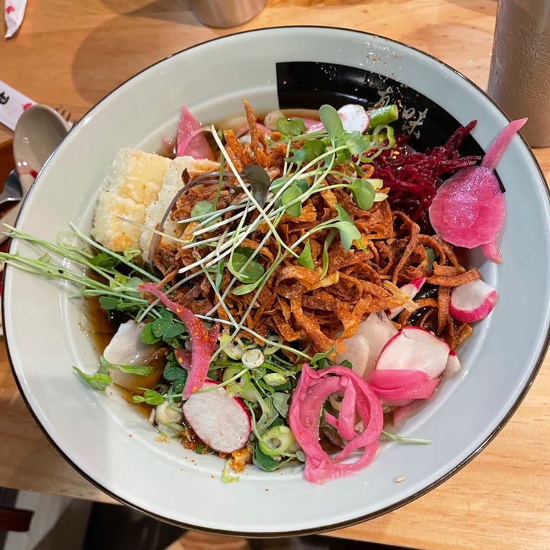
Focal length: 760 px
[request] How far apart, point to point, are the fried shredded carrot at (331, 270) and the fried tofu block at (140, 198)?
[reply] Approx. 9.8 centimetres
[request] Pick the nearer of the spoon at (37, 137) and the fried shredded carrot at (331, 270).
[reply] The fried shredded carrot
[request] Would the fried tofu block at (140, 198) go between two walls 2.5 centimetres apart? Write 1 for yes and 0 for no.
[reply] 0
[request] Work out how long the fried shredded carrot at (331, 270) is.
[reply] Approx. 12.5 centimetres
